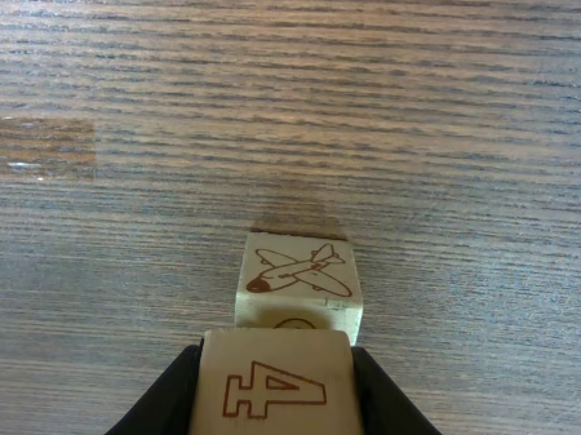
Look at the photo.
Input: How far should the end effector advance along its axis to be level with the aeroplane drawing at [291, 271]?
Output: 19 millimetres.
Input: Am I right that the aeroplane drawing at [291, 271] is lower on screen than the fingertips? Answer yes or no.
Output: No.
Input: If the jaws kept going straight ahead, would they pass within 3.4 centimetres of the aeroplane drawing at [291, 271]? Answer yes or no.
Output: Yes.
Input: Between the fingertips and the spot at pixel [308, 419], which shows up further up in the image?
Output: The fingertips.
